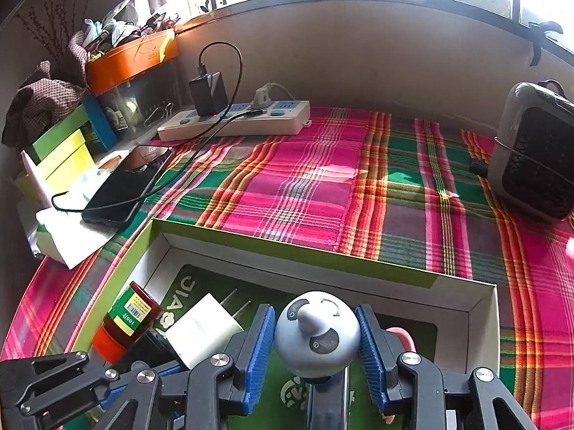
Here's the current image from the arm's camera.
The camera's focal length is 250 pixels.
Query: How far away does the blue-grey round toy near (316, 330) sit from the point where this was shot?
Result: around 10.1 cm
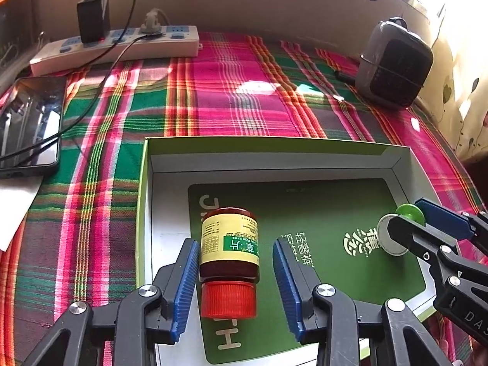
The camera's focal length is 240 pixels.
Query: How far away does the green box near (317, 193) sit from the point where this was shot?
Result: around 18.0 cm
